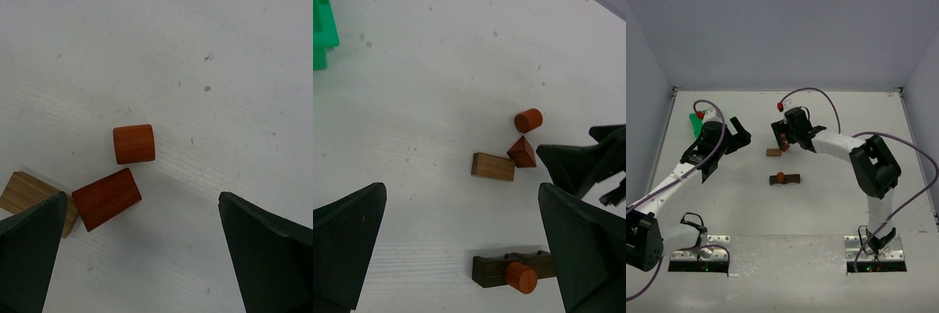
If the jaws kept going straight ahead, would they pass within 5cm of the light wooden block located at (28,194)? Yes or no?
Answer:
no
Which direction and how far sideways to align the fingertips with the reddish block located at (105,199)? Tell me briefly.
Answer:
That's 2.9cm to the left.
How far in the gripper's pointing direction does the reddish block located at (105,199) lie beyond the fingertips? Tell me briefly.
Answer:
I'd say 1.7cm.
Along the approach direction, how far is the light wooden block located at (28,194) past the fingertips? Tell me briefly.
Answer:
About 1.9cm along the axis.
